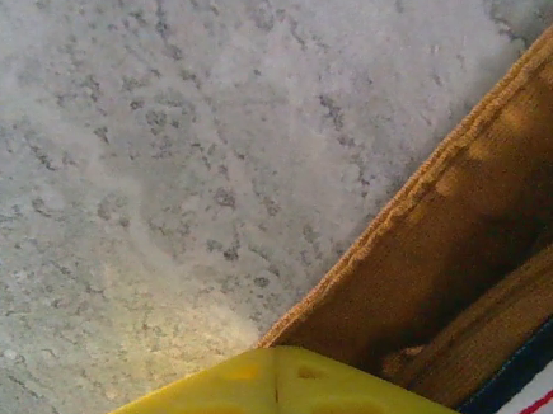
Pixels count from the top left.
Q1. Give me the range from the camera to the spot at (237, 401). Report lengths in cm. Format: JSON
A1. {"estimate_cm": 7.1}

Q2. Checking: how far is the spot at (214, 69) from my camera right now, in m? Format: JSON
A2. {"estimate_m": 0.070}

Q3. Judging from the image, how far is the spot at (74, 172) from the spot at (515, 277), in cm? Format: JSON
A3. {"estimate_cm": 7.1}

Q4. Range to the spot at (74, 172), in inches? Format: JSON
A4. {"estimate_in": 2.8}

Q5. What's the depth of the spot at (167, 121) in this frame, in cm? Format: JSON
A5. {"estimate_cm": 7.1}

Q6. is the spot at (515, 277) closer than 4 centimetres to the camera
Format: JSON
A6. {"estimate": false}

